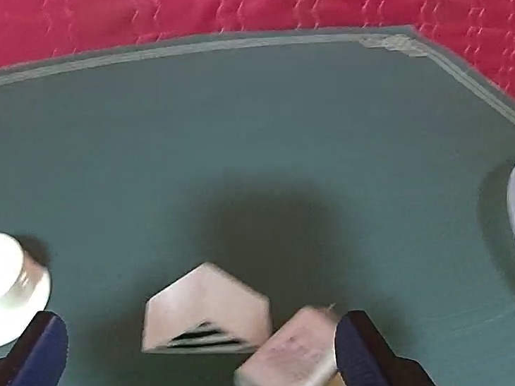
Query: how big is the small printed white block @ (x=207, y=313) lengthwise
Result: Approximately 5.8 centimeters
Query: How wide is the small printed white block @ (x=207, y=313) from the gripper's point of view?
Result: Approximately 4.0 centimeters
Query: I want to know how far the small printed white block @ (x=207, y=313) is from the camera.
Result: Approximately 17.4 centimeters
